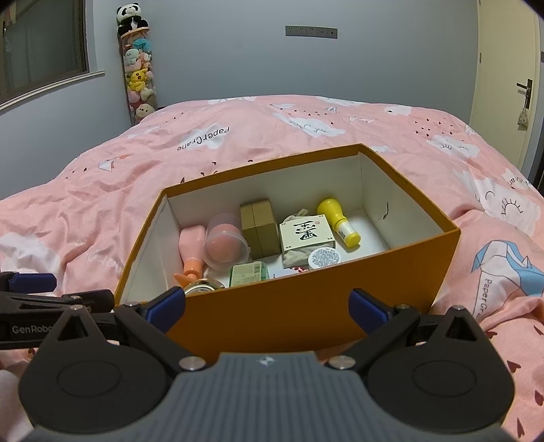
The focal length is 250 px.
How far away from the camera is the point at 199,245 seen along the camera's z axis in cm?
34.3

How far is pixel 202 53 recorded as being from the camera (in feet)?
5.470

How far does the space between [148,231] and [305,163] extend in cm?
22.2

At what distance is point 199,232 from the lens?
1.172 feet

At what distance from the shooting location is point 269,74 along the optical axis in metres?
1.787

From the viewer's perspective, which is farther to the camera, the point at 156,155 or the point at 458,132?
the point at 458,132

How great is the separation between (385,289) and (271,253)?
18.4cm

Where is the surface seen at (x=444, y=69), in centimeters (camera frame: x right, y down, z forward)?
(154.6, -141.3, 151.1)

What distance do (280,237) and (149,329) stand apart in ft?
0.925

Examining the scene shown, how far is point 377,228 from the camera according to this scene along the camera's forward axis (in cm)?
34.3

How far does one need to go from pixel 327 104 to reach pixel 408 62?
51.94 inches

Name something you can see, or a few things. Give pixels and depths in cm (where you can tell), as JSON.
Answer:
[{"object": "pink ball", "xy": [224, 247], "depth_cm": 32.1}, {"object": "orange box", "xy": [306, 306], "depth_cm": 18.5}, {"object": "brown carton", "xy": [258, 228], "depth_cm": 31.8}, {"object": "yellow bottle", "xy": [337, 218], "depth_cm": 34.4}, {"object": "white calligraphy packet", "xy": [306, 235], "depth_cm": 32.6}, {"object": "small round jar", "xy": [325, 259]}]

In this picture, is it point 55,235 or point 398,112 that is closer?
point 55,235

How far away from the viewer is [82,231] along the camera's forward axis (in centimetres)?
34.5

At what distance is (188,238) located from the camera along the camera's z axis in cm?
35.0

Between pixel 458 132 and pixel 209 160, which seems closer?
pixel 209 160

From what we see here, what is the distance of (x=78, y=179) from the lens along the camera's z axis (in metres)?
0.462

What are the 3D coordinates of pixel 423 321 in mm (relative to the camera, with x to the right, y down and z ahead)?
(55, 33, 74)
